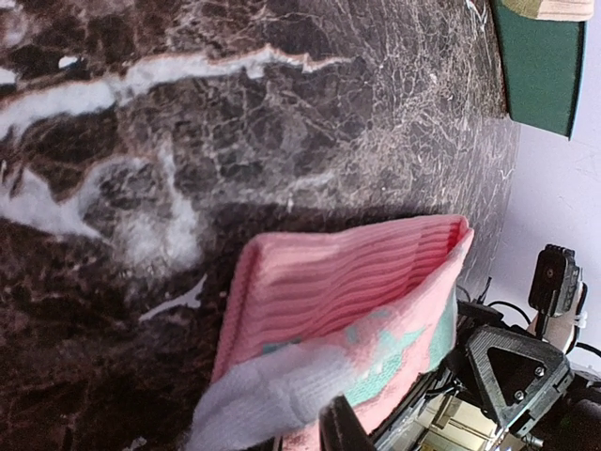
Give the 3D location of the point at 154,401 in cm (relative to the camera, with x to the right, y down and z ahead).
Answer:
(-3.6, 4.5, 6.9)

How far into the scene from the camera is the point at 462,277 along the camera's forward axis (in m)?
0.306

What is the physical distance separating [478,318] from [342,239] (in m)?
0.197

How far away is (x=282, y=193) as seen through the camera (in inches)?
3.23

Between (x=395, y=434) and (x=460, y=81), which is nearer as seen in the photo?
(x=460, y=81)

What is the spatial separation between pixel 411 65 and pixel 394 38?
0.017 m

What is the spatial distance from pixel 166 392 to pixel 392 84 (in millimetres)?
122

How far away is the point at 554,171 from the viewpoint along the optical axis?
482mm

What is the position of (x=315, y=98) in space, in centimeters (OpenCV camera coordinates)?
(0.6, -3.4, 8.1)

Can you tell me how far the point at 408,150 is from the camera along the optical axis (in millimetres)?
129

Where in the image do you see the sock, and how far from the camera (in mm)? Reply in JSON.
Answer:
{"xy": [347, 282], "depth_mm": 108}

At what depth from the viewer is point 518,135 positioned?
44.3 cm

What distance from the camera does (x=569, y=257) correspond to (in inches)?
7.03

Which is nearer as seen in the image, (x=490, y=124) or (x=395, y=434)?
(x=490, y=124)

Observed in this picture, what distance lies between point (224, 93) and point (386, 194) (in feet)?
0.269

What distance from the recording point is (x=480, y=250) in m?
0.356

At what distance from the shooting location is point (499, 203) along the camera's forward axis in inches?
15.79

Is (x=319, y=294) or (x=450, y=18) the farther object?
(x=450, y=18)
